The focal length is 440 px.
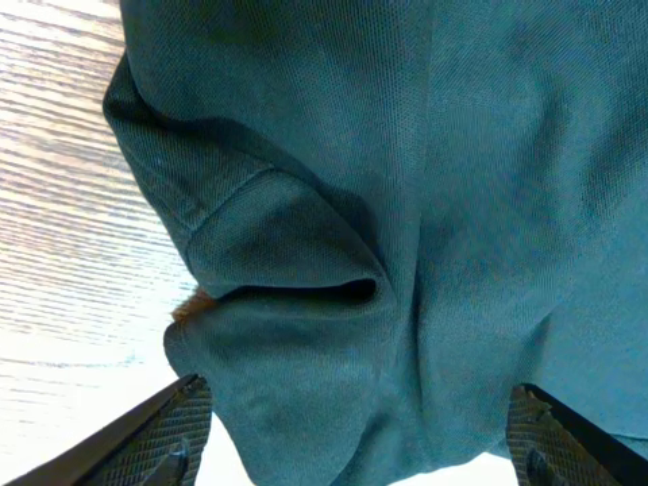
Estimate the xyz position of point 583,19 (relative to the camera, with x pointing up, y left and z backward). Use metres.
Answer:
(0.078, -0.090, -0.144)

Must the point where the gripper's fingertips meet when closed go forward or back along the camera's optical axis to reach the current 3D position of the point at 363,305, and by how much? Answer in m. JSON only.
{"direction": "forward", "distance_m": 0.081}

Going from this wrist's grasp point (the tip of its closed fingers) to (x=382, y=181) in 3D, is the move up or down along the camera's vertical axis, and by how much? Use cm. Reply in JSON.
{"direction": "up", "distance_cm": 5.8}

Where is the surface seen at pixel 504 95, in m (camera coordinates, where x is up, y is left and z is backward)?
(0.054, -0.066, -0.155)

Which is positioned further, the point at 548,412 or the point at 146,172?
the point at 146,172

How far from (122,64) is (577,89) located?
0.161 meters

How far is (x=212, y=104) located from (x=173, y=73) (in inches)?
0.60

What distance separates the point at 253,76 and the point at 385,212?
6.9 centimetres

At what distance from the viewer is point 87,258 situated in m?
0.186

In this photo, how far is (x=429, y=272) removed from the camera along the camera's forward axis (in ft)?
0.597

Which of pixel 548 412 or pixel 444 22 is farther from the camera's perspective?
pixel 444 22

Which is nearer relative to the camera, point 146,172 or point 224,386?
point 146,172

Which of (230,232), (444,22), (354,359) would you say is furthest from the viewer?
(354,359)

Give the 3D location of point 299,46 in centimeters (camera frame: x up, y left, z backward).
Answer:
(6.5, 0.8, -14.7)

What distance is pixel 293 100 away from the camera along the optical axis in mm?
156

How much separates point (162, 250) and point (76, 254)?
0.034 m

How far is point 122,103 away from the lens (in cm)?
15.6

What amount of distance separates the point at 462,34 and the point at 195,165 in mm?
104

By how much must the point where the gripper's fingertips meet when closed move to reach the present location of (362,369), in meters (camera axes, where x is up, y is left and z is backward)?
(-0.021, -0.009, -0.095)

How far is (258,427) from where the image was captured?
0.201 metres

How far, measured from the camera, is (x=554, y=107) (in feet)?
0.513

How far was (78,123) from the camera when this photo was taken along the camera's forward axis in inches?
6.43

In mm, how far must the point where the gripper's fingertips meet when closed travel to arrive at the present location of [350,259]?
77

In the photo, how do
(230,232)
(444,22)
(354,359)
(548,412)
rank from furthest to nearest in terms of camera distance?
1. (354,359)
2. (230,232)
3. (444,22)
4. (548,412)

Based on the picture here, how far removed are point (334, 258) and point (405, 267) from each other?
0.033m

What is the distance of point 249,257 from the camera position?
0.168m

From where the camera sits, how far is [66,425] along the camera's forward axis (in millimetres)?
225
